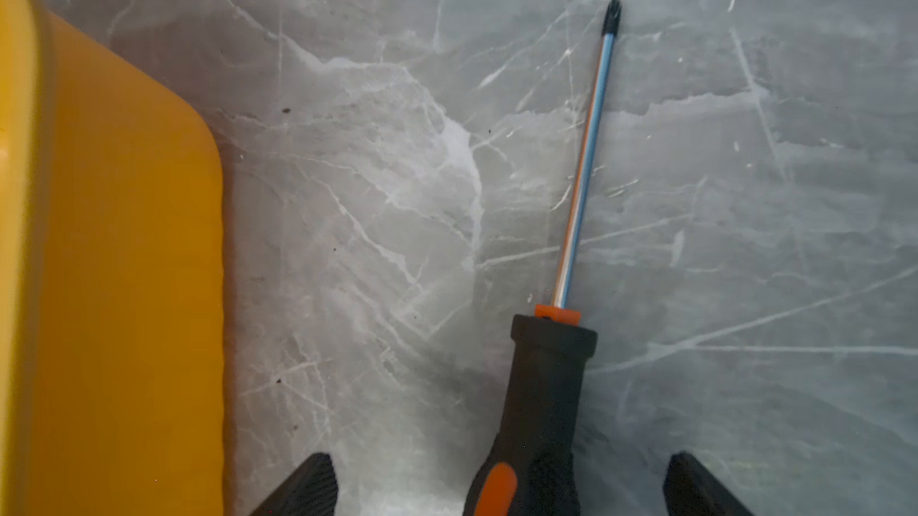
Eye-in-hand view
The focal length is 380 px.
In the left-right direction, how far is the screwdriver from the fingers?
Answer: right: 0.4 centimetres
I'd like to know the vertical offset, gripper frame, from my fingers' line to the screwdriver.
Answer: down: 0.6 centimetres
